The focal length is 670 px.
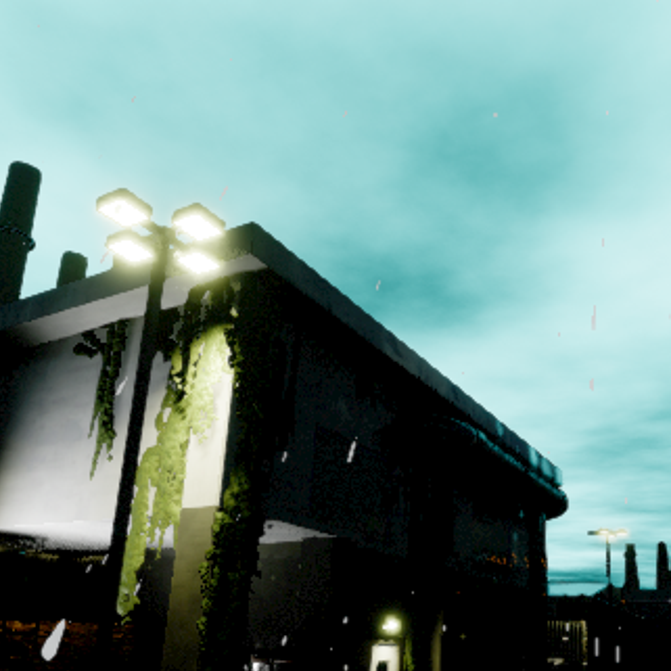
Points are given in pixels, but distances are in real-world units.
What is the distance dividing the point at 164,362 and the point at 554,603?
6834 cm

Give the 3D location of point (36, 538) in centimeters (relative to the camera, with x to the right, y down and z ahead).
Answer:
(-837, 588, 1913)

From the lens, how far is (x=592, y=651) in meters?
16.5

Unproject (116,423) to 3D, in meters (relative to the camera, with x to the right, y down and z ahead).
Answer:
(-5.08, 2.23, 16.22)

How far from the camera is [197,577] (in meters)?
12.3

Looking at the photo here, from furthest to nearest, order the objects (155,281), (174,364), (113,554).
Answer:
(174,364)
(155,281)
(113,554)

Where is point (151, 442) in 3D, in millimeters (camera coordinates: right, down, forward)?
(-4044, 2518, 15249)

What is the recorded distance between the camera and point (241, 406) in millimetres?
13856

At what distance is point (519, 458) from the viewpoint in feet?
86.4

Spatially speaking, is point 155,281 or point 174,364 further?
point 174,364

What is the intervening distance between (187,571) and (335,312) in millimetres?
6910

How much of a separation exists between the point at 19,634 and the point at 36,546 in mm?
10795

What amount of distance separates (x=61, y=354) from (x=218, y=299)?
6123 mm

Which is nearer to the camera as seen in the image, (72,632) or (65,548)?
(72,632)

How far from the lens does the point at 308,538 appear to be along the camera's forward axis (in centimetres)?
1605

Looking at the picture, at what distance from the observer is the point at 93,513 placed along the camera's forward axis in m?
15.5

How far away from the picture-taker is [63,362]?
1836cm

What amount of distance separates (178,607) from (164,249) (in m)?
6.70

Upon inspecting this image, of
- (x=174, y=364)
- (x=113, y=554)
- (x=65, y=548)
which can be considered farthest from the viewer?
(x=65, y=548)

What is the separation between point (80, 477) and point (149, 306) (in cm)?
577

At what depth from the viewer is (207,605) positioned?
1189 centimetres

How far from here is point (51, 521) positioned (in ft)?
53.2

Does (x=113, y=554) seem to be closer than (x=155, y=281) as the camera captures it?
Yes
